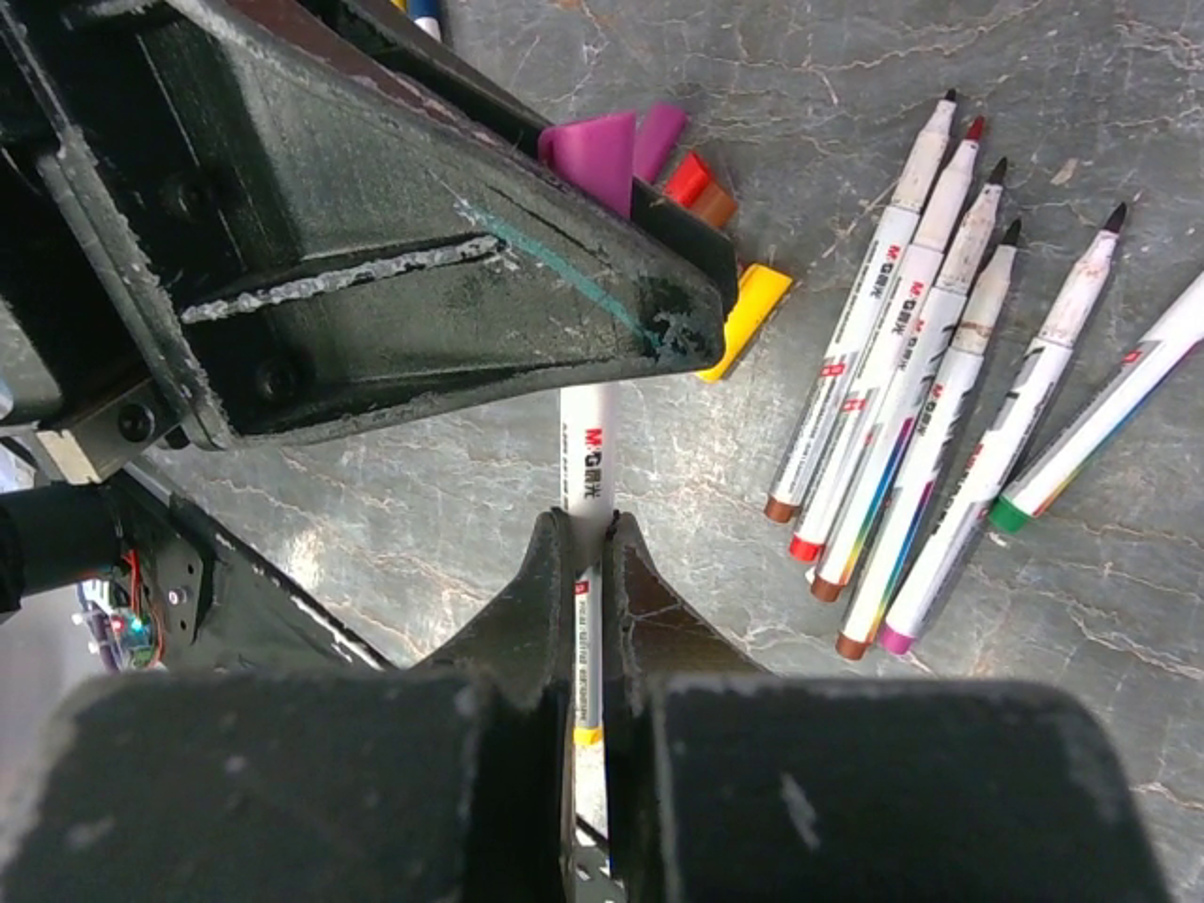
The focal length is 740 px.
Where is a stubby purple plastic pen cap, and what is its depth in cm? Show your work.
Position in the image: (591, 151)
Edge pixels: (550, 165), (631, 165)
Size in the image = 631 - 550 = 81 px
Actual size ≈ 1.1 cm
Depth = focal length × actual size / size in the image = 740 × 1.1 / 81 = 10.0 cm
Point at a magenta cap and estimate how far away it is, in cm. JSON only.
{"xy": [892, 640], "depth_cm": 22.1}
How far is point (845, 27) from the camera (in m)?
0.210
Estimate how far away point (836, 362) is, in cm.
21.7
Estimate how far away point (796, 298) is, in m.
0.229
